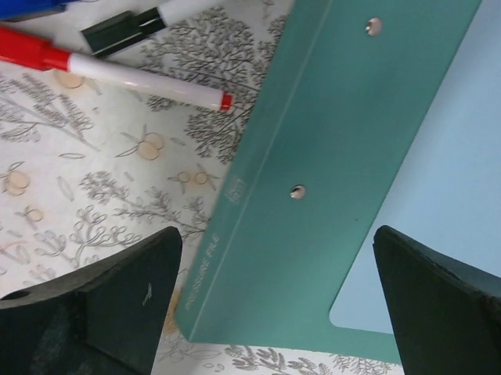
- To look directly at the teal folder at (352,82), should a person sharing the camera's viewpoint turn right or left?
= right
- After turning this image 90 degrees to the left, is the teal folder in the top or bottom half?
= top
